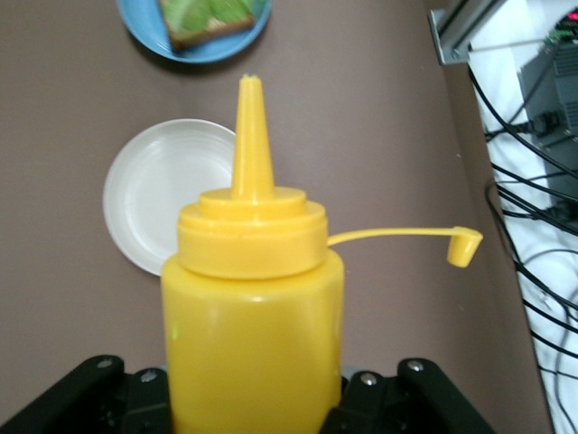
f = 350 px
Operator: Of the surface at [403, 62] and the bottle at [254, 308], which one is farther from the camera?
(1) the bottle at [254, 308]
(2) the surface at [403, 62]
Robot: 2
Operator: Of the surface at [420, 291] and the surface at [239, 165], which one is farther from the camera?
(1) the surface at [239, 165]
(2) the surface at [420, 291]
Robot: 2
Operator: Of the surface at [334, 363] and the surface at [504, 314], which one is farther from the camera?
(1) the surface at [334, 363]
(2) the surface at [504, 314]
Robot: 2
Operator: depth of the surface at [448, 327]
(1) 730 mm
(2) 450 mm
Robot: 2
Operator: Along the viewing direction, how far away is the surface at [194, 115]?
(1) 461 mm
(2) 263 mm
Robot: 1
